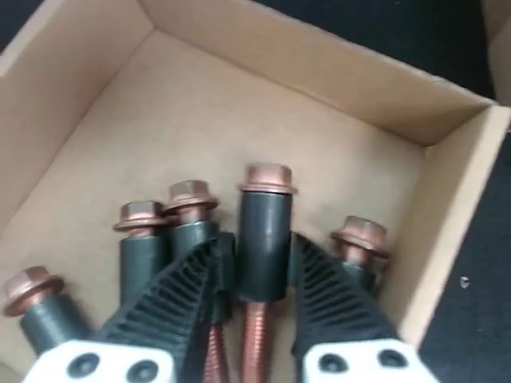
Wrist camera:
Because of the copper bolt at pixel (x=140, y=215), which side of the frame is the safe lane, left or right?
right
To get the copper bolt at pixel (x=140, y=215) out of the picture by the shortest sideways route, do I slide it left or right?
left
